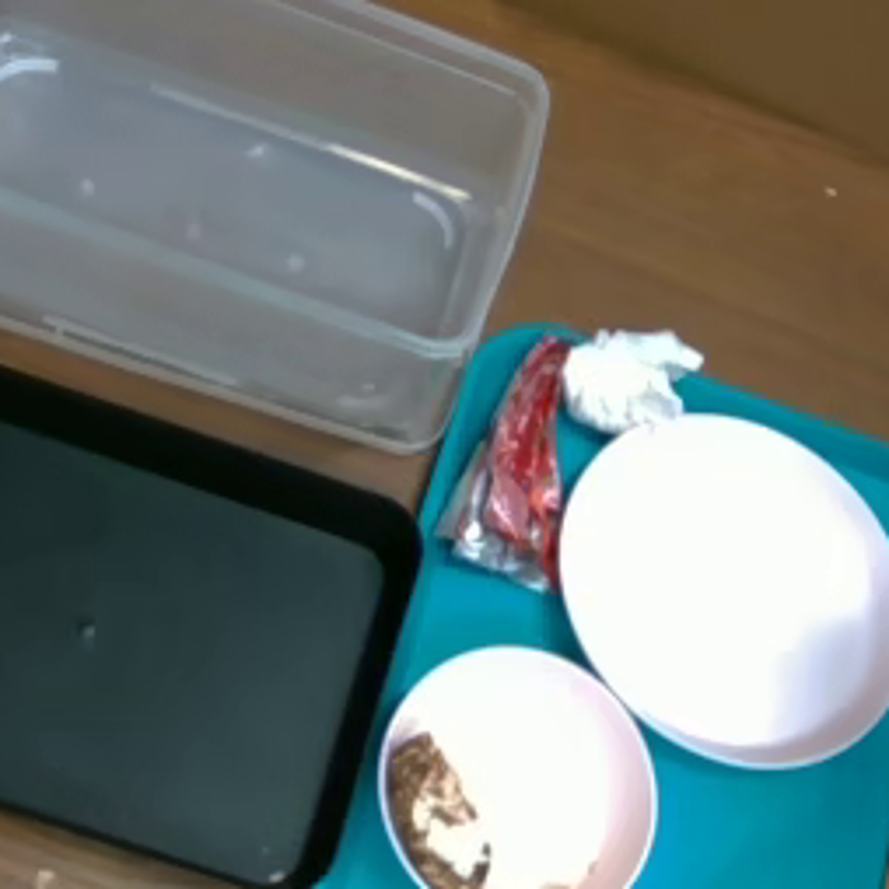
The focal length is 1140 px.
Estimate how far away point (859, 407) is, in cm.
65.4
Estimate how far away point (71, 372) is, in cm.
57.0
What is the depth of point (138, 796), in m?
0.49
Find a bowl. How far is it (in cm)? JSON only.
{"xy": [509, 736], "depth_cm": 51.2}
